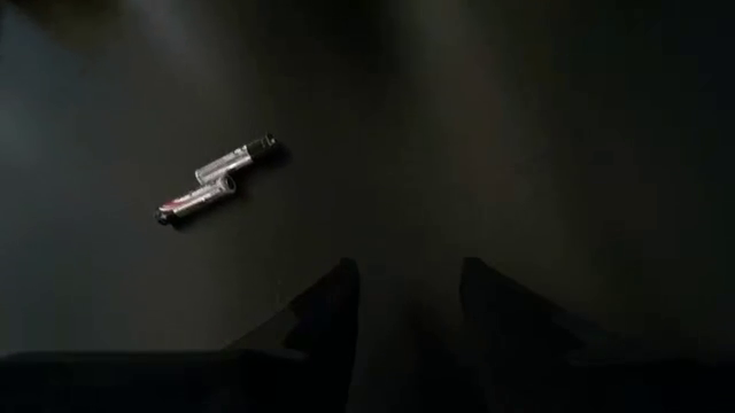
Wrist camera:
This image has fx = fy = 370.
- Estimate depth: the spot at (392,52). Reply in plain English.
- In camera coordinates, the spot at (392,52) has a depth of 17.7 centimetres.
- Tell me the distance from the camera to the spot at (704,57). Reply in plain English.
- In camera coordinates, the spot at (704,57) has a depth of 13.1 centimetres.
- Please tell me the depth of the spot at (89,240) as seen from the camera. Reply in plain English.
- The z-distance from the camera to the spot at (89,240) is 20.9 centimetres.
